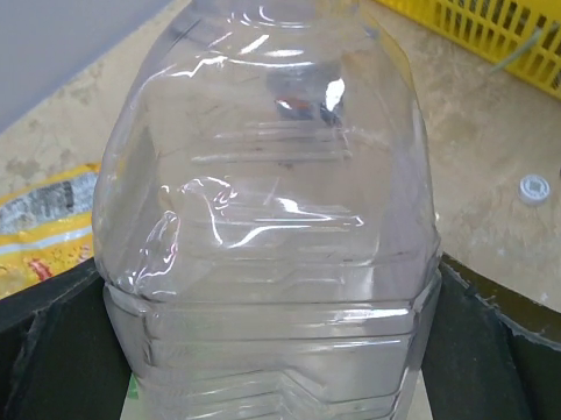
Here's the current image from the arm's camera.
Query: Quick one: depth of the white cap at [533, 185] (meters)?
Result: It's about 0.47 meters away.
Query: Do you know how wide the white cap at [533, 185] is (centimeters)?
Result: 3 centimeters wide.
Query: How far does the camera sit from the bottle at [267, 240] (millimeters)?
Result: That's 90 millimeters.
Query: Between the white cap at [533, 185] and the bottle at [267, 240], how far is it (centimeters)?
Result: Roughly 45 centimeters in a straight line.
